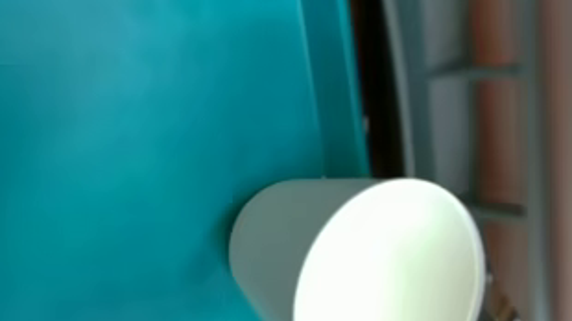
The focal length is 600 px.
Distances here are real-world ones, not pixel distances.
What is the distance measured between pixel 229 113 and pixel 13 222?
0.296 ft

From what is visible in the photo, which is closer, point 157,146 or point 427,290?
point 427,290

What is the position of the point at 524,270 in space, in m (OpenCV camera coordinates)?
(0.087, 0.040, 0.210)

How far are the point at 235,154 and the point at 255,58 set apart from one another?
0.136ft

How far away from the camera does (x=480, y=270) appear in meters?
0.211

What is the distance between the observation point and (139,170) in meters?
0.243

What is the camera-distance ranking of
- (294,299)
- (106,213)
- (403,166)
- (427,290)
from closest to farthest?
(294,299), (427,290), (106,213), (403,166)

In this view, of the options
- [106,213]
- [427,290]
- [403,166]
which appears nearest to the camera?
[427,290]

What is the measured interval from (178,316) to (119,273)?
0.031 m

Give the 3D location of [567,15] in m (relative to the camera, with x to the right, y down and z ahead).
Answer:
(0.088, -0.045, 0.180)

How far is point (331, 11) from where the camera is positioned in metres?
0.261

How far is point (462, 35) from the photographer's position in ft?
0.733

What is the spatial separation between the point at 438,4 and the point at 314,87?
0.068m

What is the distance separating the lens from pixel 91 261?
9.37 inches

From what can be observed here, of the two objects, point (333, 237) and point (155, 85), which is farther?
point (155, 85)

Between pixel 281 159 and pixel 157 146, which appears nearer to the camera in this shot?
pixel 157 146

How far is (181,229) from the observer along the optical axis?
0.826 feet

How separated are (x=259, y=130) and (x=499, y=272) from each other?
0.116m

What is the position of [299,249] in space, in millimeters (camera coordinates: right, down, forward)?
(5, 29, 192)

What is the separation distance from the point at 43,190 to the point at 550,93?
0.183m

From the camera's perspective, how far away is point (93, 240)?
238mm

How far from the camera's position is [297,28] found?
0.266 metres

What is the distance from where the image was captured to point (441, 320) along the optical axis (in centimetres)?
21.4
